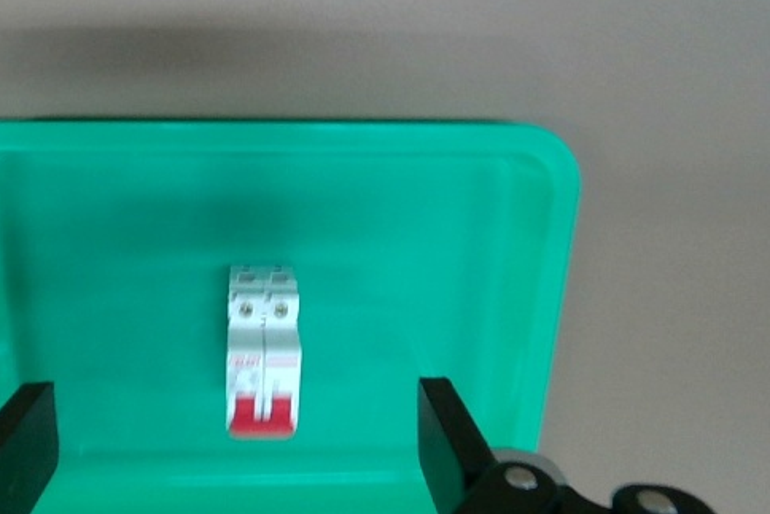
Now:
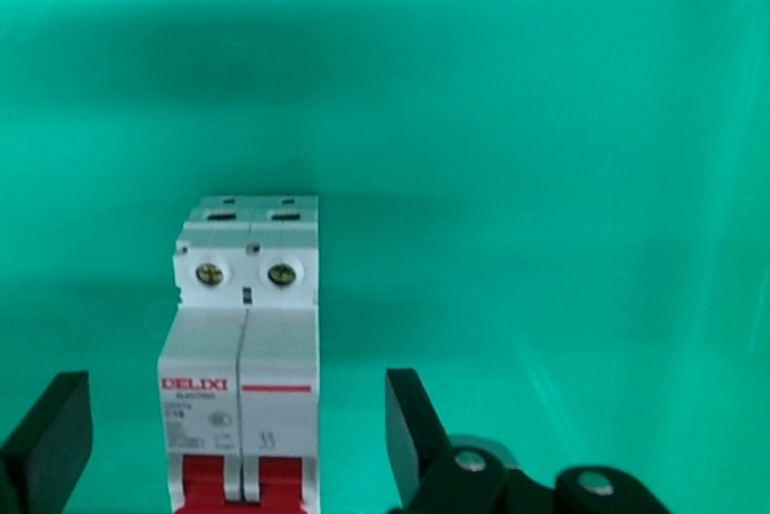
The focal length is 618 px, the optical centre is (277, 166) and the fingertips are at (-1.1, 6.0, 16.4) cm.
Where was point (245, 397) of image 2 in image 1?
[267, 368]
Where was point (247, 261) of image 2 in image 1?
[264, 305]
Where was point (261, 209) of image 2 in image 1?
[265, 273]
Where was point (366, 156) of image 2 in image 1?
[318, 246]
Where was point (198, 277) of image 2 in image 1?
[241, 312]
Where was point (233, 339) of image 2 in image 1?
[260, 340]
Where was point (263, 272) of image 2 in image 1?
[272, 310]
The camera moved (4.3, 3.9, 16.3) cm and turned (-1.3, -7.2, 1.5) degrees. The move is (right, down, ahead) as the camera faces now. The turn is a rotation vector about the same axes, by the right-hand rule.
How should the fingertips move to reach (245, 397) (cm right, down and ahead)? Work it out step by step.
In image 1: (267, 368)
Lens distortion: small
With the camera's turn undone = (267, 368) rotated by (1.3, 7.2, -1.5) degrees = (350, 353)
Parallax in x = 350 - 245 = 105 px
Pixels from centre = 350 - 277 = 73 px
Depth = (focal length * move right - pixels from centre * move ahead) / parallax = (618 * 4.3 - 73 * 16.3) / 105 = (2657.4 - 1189.9) / 105 = 1467.5 / 105 = 14.0 cm
Right of the camera = (x - centre x) * depth / focal length = (245 - 277) * 14.0 / 618 = -0.7 cm
Down from the camera = (y - centre y) * depth / focal length = (397 - 166) * 14.0 / 618 = 5.2 cm
From the fingertips = (right, down, depth) - fingertips = (-0.7, 5.2, 14.0) - (-1.1, 6.0, 16.4) = (0.4, -0.8, -2.4) cm
Between the fingers? yes
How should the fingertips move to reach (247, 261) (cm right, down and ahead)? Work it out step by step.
In image 1: (264, 305)
Lens distortion: small
With the camera's turn undone = (264, 305) rotated by (1.3, 7.2, -1.5) degrees = (345, 290)
Parallax in x = 345 - 247 = 98 px
Pixels from centre = 345 - 277 = 68 px
Depth = (focal length * move right - pixels from centre * move ahead) / parallax = (618 * 4.3 - 68 * 16.3) / 98 = (2657.4 - 1108.4) / 98 = 1549 / 98 = 15.8 cm
Right of the camera = (x - centre x) * depth / focal length = (247 - 277) * 15.8 / 618 = -0.8 cm
Down from the camera = (y - centre y) * depth / focal length = (261 - 166) * 15.8 / 618 = 2.4 cm
From the fingertips = (right, down, depth) - fingertips = (-0.8, 2.4, 15.8) - (-1.1, 6.0, 16.4) = (0.3, -3.6, -0.6) cm
Between the fingers? no
